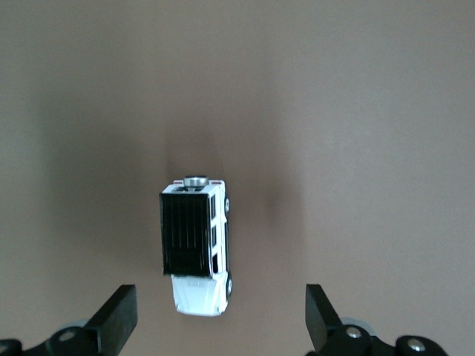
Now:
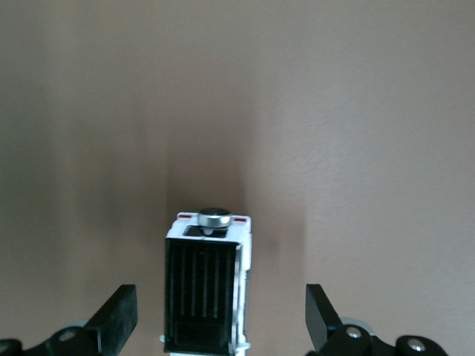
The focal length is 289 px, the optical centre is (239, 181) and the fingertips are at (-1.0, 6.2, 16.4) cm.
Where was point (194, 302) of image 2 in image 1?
[180, 237]
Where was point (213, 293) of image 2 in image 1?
[193, 230]
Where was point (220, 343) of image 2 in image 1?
[200, 267]
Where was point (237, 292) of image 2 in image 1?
[213, 232]
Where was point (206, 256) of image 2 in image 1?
[186, 204]
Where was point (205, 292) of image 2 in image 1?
[187, 229]
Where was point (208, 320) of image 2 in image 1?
[190, 249]
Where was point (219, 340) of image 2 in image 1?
[199, 265]
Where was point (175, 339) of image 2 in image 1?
[169, 264]
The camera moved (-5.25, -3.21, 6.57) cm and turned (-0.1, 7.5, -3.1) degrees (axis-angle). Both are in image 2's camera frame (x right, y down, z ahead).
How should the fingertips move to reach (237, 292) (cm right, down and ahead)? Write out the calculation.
Match in image 1: (213, 232)
Lens distortion: small
Without the rotation = (213, 232) rotated by (0.1, -7.5, 3.1) degrees = (171, 230)
Disparity in x = 171 − 237 = -66 px
Pixels from centre = 171 − 239 = -68 px
Depth = (focal length × move right − pixels from centre × move ahead) / disparity = (289 × (-5.25) − (-68) × 6.57) / (-66) = (-1517.25 − (-446.76)) / (-66) = -1070.49 / (-66) = 16.2 cm
Right of the camera = (x − centre x) × depth / focal length = (237 − 239) × 16.2 / 289 = -0.1 cm
Down from the camera = (y − centre y) × depth / focal length = (292 − 181) × 16.2 / 289 = 6.2 cm
Offset = (right, down, depth) − fingertips = (-0.1, 6.2, 16.2) − (-1.0, 6.2, 16.4) = (0.9, 0.0, -0.2) cm
Is that point where the fingertips would close? yes
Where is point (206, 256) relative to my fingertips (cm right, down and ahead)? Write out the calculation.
Match in image 1: (186, 204)
Lens distortion: small
Without the rotation = (186, 204) rotated by (0.1, -7.5, 3.1) degrees = (145, 200)
Disparity in x = 145 − 206 = -61 px
Pixels from centre = 145 − 239 = -94 px
Depth = (focal length × move right − pixels from centre × move ahead) / disparity = (289 × (-5.25) − (-94) × 6.57) / (-61) = (-1517.25 − (-617.58)) / (-61) = -899.67 / (-61) = 14.7 cm
Right of the camera = (x − centre x) × depth / focal length = (206 − 239) × 14.7 / 289 = -1.7 cm
Down from the camera = (y − centre y) × depth / focal length = (256 − 181) × 14.7 / 289 = 3.8 cm
Offset = (right, down, depth) − fingertips = (-1.7, 3.8, 14.7) − (-1.0, 6.2, 16.4) = (-0.7, -2.4, -1.7) cm
Is that point where the fingertips would close? no
